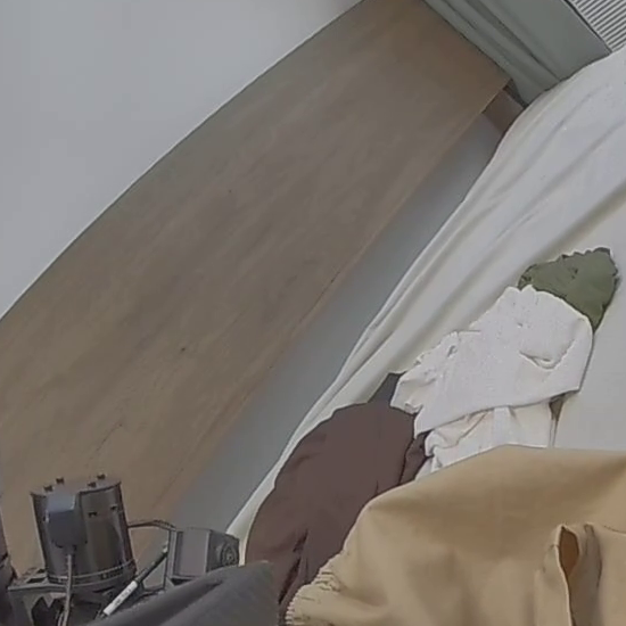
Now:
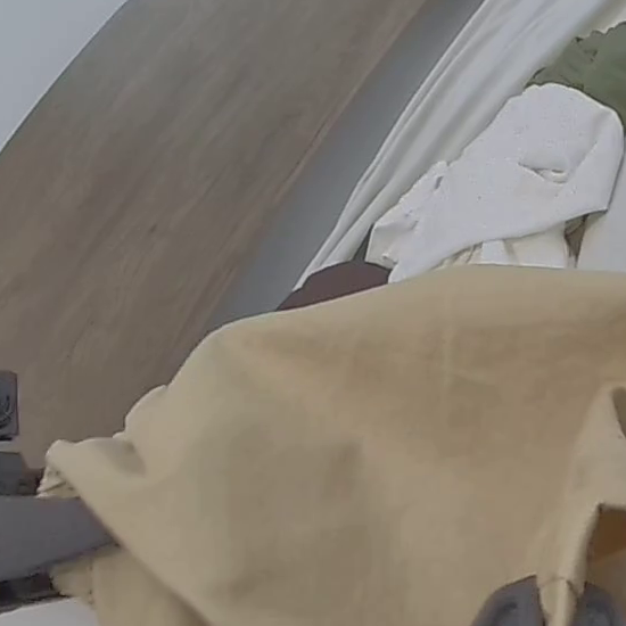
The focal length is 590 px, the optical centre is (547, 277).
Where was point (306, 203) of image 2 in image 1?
[317, 340]
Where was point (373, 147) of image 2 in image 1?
[378, 296]
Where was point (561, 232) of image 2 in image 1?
[547, 404]
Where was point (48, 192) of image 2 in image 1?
[94, 305]
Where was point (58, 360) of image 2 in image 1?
[87, 454]
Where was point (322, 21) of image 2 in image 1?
[343, 182]
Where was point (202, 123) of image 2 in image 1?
[234, 262]
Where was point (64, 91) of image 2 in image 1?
[116, 217]
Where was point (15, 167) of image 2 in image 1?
[66, 278]
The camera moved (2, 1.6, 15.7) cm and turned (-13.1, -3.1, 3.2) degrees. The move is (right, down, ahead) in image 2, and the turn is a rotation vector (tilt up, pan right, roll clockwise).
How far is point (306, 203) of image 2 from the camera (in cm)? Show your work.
Same point in image 1: (317, 340)
Lens distortion: too large to triangulate
Depth by eye ≈ 88.8 cm
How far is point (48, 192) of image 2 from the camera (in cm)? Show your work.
Same point in image 1: (94, 305)
Lens distortion: too large to triangulate
Depth by eye ≈ 66.4 cm
